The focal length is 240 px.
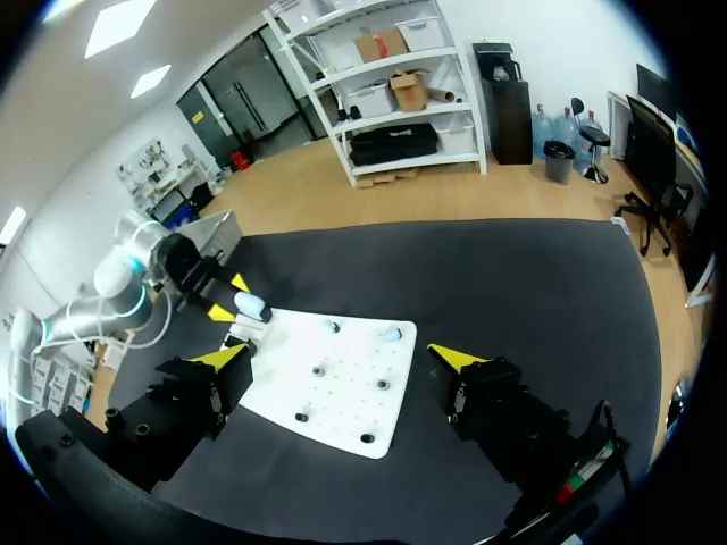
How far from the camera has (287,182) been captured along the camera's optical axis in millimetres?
2759

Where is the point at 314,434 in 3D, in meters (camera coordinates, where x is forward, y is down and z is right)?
(0.218, 0.188, -0.038)

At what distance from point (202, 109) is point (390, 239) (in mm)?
5110

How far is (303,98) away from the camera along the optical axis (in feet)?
10.065

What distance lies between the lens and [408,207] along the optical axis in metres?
1.619

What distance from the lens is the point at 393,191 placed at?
1.810 metres

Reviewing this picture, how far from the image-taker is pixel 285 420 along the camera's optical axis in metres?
0.238

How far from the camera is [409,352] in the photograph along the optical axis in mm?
248

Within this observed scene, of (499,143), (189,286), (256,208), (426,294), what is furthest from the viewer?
(256,208)

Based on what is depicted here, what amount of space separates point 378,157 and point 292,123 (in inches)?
98.53

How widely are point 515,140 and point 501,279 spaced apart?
1.795 m

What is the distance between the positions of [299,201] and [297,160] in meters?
1.355

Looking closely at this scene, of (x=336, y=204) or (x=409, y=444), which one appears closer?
(x=409, y=444)

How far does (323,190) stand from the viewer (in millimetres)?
2258

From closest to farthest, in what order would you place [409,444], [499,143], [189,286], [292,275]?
[409,444] → [189,286] → [292,275] → [499,143]

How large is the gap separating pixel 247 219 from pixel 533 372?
108.49 inches

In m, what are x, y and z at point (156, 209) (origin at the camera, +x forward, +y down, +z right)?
(2.930, -0.914, -3.134)

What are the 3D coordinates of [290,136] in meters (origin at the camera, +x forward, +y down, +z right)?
(3.698, -2.249, -1.011)

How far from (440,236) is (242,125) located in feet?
15.175

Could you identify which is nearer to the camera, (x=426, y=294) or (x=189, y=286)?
(x=426, y=294)

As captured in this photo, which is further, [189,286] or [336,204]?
[336,204]

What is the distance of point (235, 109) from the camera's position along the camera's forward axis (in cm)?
333.6

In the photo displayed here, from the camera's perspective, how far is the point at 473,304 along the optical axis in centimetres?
25.8
